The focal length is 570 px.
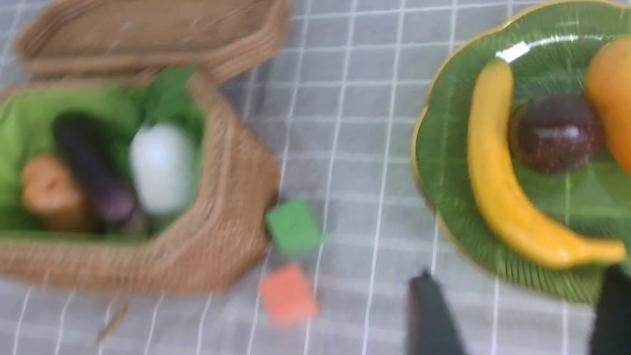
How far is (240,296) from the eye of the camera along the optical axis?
1.685 feet

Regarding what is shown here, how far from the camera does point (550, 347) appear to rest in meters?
0.432

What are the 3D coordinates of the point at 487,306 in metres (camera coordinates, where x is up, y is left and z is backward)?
(-0.102, -0.135, -0.454)

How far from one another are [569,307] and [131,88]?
393mm

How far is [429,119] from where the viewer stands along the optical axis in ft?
1.596

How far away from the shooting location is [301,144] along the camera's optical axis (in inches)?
21.74

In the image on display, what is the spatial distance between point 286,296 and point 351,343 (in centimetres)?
6.7

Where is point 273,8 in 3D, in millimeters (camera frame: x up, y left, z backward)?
(156, 39, -527)

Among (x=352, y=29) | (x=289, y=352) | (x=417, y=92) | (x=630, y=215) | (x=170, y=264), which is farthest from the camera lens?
(x=352, y=29)

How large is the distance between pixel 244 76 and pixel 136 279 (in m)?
0.262

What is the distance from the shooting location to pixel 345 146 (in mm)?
538

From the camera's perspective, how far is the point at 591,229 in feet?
1.475

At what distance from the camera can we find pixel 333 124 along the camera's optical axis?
55.0 centimetres

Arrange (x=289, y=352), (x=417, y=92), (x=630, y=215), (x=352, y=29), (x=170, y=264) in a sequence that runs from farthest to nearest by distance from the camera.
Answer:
(x=352, y=29)
(x=417, y=92)
(x=289, y=352)
(x=630, y=215)
(x=170, y=264)

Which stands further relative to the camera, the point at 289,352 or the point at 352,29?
the point at 352,29

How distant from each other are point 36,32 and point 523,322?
526 millimetres

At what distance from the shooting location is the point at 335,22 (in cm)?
59.3

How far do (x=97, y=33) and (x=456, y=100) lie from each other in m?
0.366

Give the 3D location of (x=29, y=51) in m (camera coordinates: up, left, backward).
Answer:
(0.126, 0.285, -0.563)

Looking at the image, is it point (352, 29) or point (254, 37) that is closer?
point (254, 37)

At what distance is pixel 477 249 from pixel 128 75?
32.4cm

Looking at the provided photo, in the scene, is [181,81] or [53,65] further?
[53,65]

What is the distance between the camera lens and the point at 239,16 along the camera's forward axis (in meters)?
0.562
